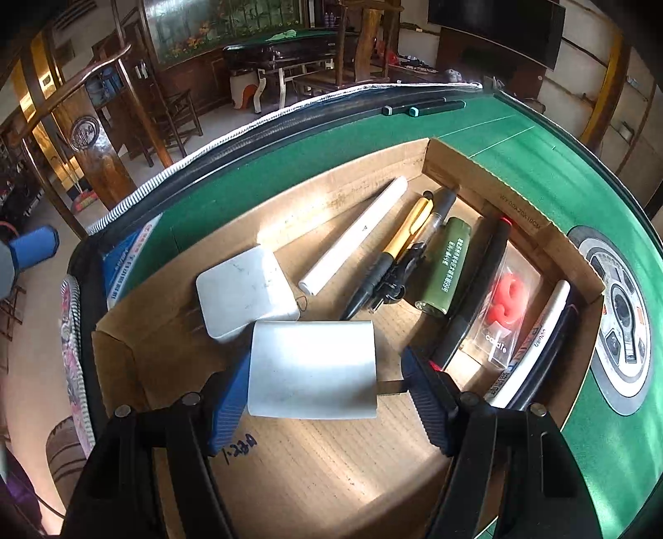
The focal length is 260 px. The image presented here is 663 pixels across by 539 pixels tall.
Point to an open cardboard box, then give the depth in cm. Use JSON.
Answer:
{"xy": [456, 174], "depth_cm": 18.8}

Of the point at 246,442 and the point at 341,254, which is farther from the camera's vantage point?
the point at 341,254

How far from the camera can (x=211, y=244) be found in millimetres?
138

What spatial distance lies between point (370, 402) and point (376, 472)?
0.05 meters

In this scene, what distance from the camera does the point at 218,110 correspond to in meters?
2.07

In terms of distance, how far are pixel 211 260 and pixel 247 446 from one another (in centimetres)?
11.0

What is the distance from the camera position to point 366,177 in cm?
18.0

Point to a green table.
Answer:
[539, 174]

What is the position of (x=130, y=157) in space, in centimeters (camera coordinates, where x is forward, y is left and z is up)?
(170.7, 196.3, 119.7)

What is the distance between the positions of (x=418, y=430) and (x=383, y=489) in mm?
37

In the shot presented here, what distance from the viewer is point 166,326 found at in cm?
14.4

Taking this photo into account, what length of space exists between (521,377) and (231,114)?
106.17 inches

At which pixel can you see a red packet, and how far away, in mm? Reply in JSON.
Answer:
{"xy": [506, 303], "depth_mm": 135}

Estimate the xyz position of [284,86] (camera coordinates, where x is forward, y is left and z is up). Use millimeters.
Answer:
(1427, 328, 1390)

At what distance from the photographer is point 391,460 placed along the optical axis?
10.3 centimetres

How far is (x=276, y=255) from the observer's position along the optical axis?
16.9 cm

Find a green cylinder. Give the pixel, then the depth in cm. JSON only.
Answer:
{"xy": [446, 265], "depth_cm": 14.5}

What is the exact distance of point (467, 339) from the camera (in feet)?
0.42

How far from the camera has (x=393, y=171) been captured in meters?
0.19

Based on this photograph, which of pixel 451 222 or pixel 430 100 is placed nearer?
pixel 451 222

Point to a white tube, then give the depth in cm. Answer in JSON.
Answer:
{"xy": [356, 236], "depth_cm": 16.2}

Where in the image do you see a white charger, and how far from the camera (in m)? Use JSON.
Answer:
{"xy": [245, 290], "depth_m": 0.130}

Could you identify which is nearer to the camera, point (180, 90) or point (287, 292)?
point (287, 292)
